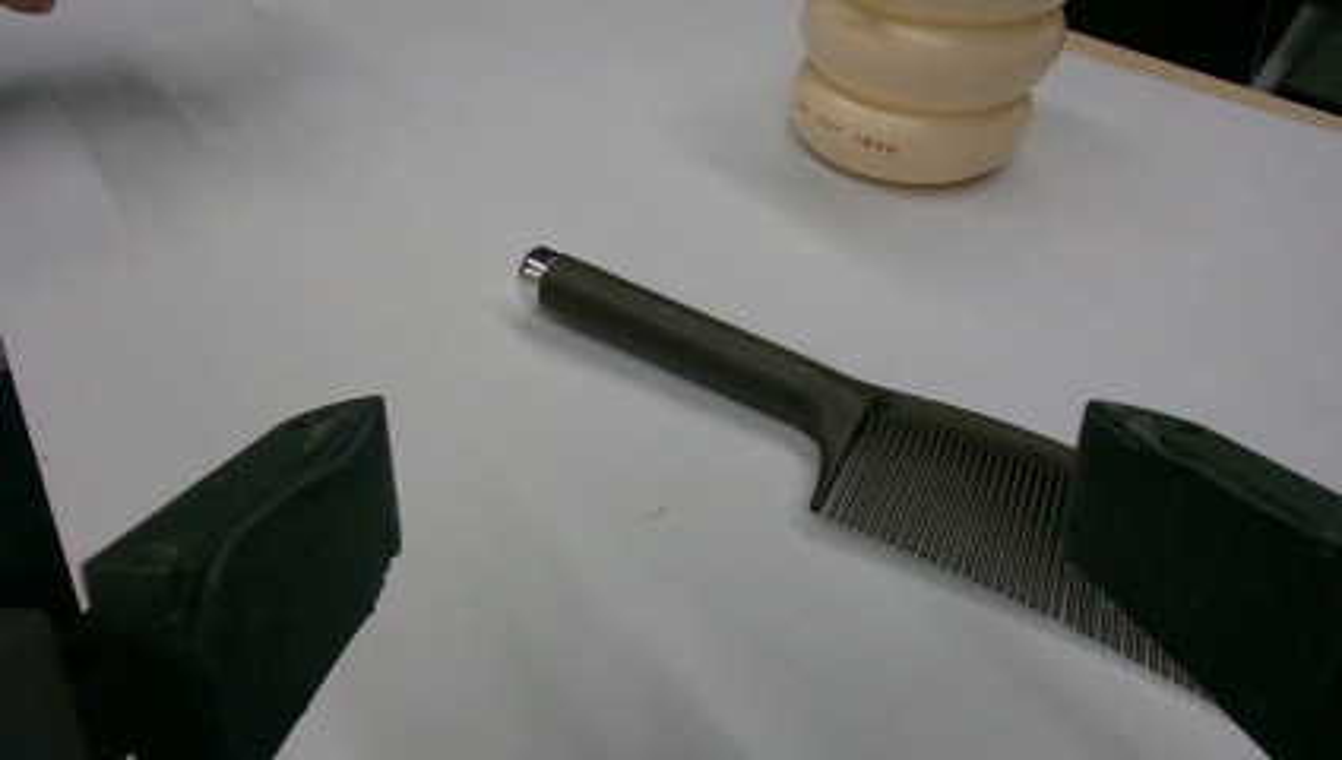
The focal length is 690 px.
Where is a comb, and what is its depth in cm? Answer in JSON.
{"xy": [944, 482], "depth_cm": 17.3}
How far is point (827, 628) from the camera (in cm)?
15.9
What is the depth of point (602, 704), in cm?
14.7
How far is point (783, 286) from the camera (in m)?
0.243
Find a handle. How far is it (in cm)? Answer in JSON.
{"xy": [669, 334], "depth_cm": 20.2}
